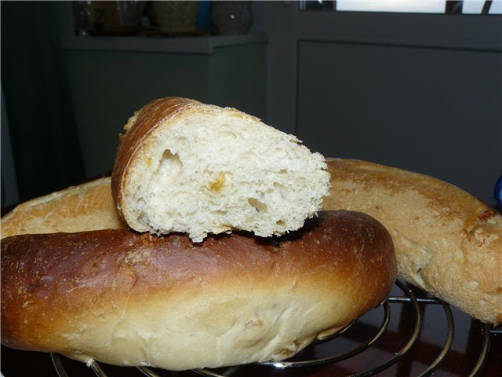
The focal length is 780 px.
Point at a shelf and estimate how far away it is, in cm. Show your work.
Position in the image: (160, 43)
Endpoints: (63, 45), (267, 40)
Size in pixels = √((267 - 63)² + (45 - 40)²) = 204 px
True size ≈ 42.0 cm
Depth = focal length × true size / size in pixels = 780 × 42.0 / 204 = 160.6 cm
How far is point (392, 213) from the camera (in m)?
0.858
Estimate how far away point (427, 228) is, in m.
0.822
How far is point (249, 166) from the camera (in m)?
0.694
